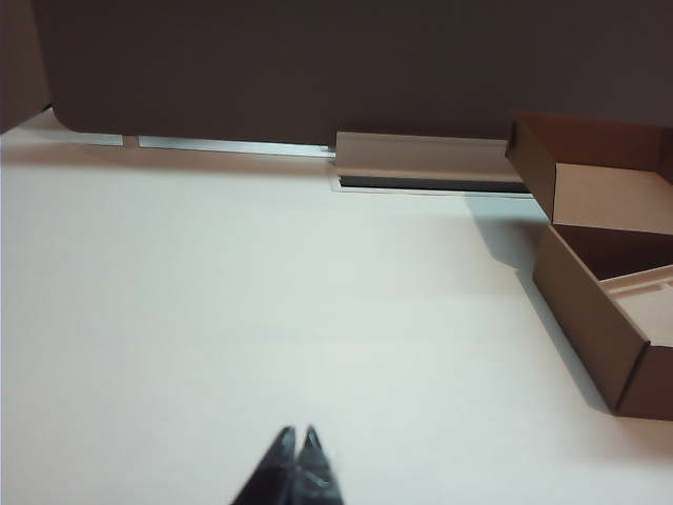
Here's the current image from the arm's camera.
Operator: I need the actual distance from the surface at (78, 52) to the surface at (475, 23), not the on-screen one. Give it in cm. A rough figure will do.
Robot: 57 centimeters.
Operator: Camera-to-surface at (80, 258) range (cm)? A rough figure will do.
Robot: 46 centimeters.
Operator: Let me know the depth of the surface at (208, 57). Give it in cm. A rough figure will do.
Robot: 70 centimeters.
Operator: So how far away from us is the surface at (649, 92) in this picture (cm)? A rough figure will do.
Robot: 76 centimeters.
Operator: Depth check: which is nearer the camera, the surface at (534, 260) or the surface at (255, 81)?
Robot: The surface at (534, 260).
